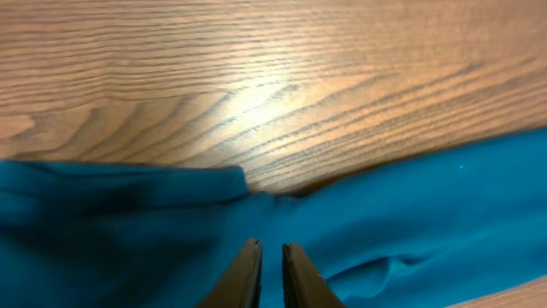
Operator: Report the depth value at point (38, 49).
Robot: about 179mm
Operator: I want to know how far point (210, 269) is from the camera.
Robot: about 215mm
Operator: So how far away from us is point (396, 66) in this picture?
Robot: about 241mm
